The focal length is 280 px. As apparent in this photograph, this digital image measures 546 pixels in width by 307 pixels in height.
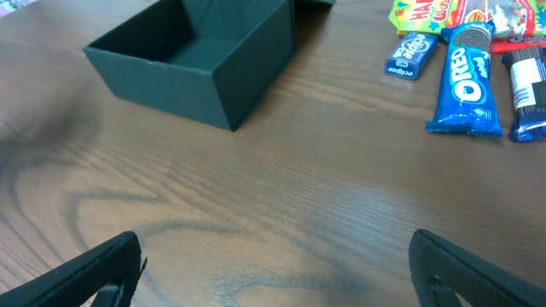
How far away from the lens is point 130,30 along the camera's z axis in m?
0.373

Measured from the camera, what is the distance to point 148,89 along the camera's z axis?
32.7cm

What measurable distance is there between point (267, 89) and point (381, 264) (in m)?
0.238

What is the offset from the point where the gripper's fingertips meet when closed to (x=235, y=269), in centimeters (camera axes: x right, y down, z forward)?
(-2.7, 5.5, 11.8)

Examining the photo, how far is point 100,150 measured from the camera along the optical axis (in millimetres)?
322

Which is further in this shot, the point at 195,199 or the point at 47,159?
the point at 47,159

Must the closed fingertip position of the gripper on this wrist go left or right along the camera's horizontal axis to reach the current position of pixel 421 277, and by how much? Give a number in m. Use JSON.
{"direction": "right", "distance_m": 0.049}

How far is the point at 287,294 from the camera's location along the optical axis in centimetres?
19.7

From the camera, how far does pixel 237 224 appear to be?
23.7 centimetres

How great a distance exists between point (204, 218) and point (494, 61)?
1.254 ft

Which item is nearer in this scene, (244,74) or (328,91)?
(244,74)

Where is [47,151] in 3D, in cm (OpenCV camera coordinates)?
(-27.1, -0.1, 33.3)

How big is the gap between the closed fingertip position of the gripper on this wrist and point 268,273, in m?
0.126

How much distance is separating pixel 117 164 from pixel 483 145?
1.220ft

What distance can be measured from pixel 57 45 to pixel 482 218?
2.334ft

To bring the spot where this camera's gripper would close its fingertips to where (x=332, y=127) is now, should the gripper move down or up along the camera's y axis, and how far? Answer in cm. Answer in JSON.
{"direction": "up", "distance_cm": 6.2}

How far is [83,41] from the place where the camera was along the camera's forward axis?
1.747ft

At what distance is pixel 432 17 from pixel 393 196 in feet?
0.843

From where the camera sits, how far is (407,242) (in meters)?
0.209

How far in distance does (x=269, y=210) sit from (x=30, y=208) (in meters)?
0.246

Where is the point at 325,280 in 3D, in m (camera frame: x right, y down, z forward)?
(0.040, 0.093, 0.199)

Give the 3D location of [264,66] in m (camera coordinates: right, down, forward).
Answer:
(-0.008, -0.103, 0.330)

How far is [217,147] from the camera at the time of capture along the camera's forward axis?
0.982ft

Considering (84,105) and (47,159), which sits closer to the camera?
(47,159)

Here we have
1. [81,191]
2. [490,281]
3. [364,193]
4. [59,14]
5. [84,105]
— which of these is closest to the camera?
[490,281]

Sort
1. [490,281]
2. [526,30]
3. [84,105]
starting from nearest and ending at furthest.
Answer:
[490,281] → [526,30] → [84,105]

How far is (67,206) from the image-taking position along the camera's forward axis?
0.900 feet
